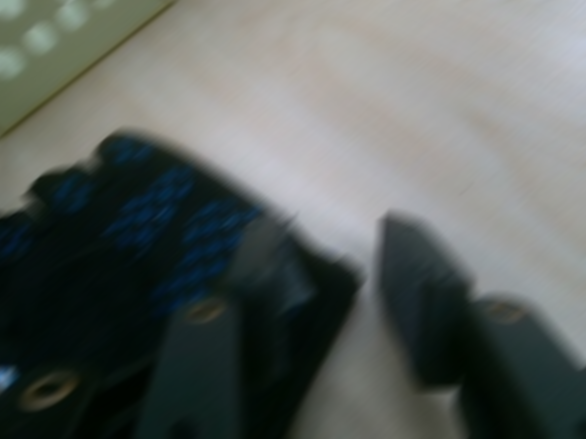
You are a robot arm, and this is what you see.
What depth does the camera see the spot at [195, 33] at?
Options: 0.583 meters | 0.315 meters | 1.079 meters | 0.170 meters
0.170 meters

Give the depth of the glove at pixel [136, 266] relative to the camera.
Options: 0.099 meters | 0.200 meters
0.099 meters

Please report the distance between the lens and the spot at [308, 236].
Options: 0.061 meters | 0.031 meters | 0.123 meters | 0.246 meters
0.123 meters

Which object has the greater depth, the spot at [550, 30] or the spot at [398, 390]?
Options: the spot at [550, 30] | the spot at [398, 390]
the spot at [550, 30]

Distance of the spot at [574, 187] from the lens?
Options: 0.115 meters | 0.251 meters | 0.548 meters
0.115 meters

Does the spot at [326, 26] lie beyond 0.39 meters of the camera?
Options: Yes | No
No

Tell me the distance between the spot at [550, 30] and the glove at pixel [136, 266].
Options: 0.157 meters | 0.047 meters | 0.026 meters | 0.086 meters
0.157 meters

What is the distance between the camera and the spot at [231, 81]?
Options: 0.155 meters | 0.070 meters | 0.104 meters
0.155 meters

